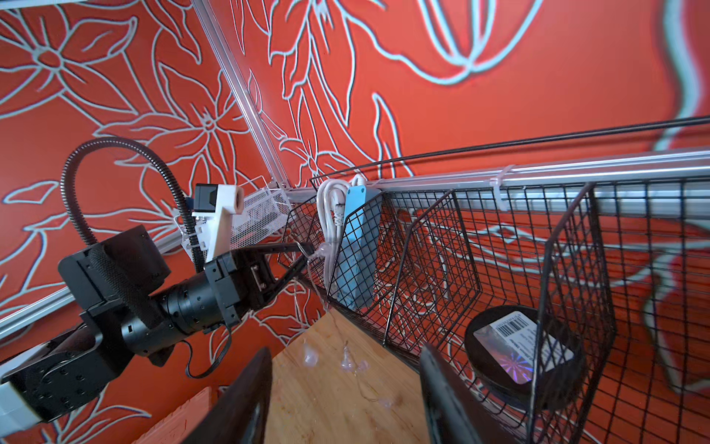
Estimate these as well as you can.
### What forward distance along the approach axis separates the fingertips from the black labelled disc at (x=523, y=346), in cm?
7.7

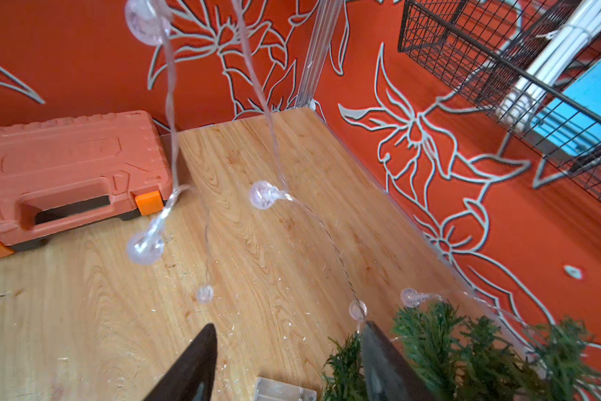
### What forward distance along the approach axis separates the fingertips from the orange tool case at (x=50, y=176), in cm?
25.0

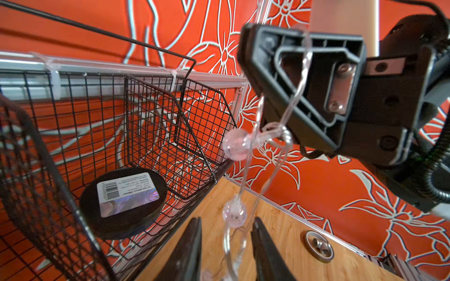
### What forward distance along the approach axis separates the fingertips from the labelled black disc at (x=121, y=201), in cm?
5.6

